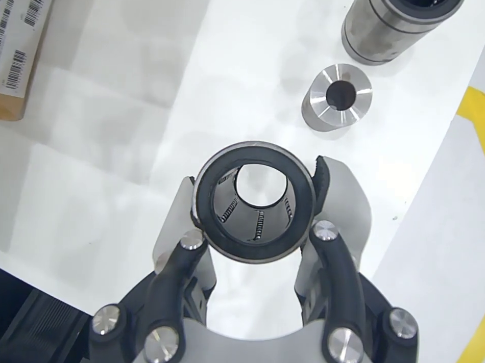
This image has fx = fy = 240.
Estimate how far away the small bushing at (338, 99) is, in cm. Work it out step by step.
Real size ≈ 3.8 cm
Opposite edges: (310, 85), (365, 113)
Size in pixels = √((365 − 310)² + (113 − 85)²) = 62 px
Depth = focal length × real size ÷ size in pixels = 240 × 3.8 ÷ 62 = 14.7 cm
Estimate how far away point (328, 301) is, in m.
0.070
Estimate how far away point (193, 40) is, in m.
0.196
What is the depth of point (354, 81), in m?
0.144
